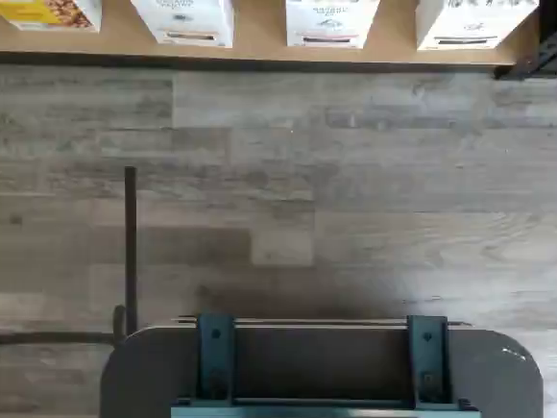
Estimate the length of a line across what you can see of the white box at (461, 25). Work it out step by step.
Physical span ~ 14.9 cm
Opposite edges: (416, 25), (518, 25)
Apparent span = 518 - 416 = 102 px
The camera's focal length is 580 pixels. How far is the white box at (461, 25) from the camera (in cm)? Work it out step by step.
Depth = focal length * physical span / apparent span = 580 * 14.9 / 102 = 84.7 cm
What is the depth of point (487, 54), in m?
0.924
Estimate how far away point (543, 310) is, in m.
0.980
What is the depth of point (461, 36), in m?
0.855
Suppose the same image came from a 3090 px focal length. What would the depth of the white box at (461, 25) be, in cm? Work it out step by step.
Depth = focal length * physical span / apparent span = 3090 * 14.9 / 102 = 451.4 cm
